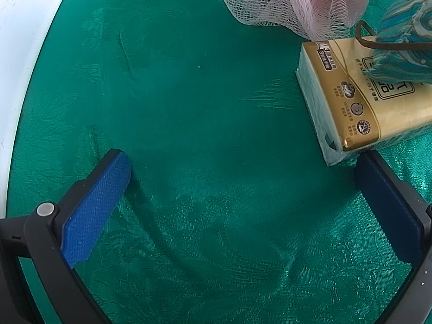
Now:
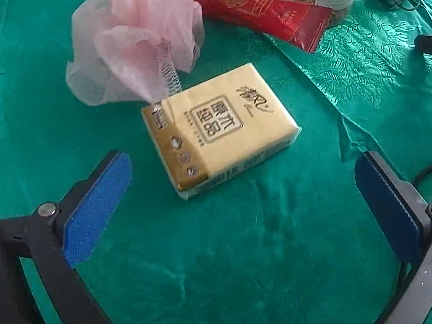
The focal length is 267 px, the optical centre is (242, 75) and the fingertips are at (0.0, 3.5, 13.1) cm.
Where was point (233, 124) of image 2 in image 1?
[406, 87]
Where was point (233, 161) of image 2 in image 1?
[402, 128]
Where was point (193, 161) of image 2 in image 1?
[366, 116]
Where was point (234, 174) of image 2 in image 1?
[387, 147]
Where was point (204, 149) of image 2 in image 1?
[377, 105]
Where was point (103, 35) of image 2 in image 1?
out of view
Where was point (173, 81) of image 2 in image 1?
[339, 26]
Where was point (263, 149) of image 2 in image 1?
[427, 123]
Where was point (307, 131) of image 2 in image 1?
out of view
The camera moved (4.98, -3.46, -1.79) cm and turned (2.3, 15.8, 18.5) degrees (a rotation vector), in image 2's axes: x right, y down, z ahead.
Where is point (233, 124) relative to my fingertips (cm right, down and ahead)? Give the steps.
In image 1: (406, 87)
Lens distortion: too large to triangulate
Estimated depth ≈ 14.1 cm
Right of the camera = (x − centre x) × depth / focal length = (233 − 242) × 14.1 / 267 = -0.5 cm
Down from the camera = (y − centre y) × depth / focal length = (124 − 75) × 14.1 / 267 = 2.6 cm
From the fingertips = (right, down, depth) − fingertips = (-0.5, 2.6, 14.1) − (0.0, 3.5, 13.1) = (-0.5, -0.9, 1.0) cm
If I closed now, would that point be between the fingertips? maybe
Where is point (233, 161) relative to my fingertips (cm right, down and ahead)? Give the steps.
In image 1: (402, 128)
Lens distortion: too large to triangulate
Estimated depth ≈ 13.0 cm
Right of the camera ≈ -0.5 cm
Down from the camera ≈ 4.4 cm
From the fingertips = (right, down, depth) − fingertips = (-0.5, 4.4, 13.0) − (0.0, 3.5, 13.1) = (-0.5, 0.9, -0.1) cm
If I closed now, would that point be between the fingertips? yes
